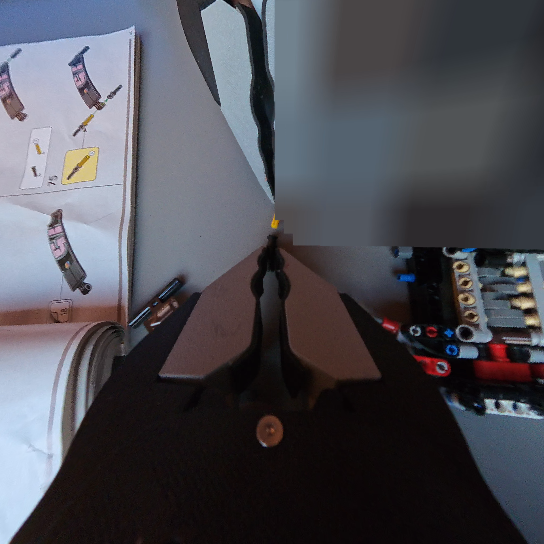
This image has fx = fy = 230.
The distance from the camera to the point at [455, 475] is 4.7 centimetres.
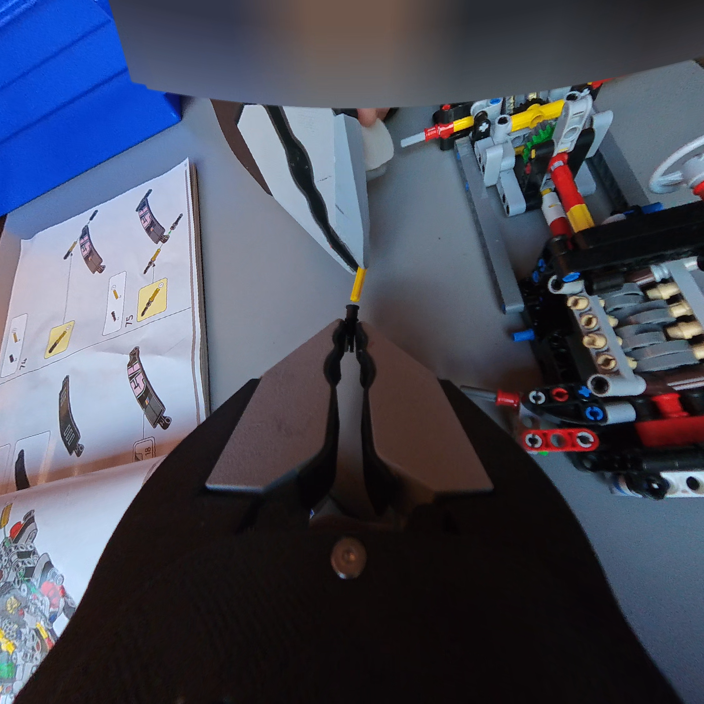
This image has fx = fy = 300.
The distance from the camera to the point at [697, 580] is 10.3 centimetres.
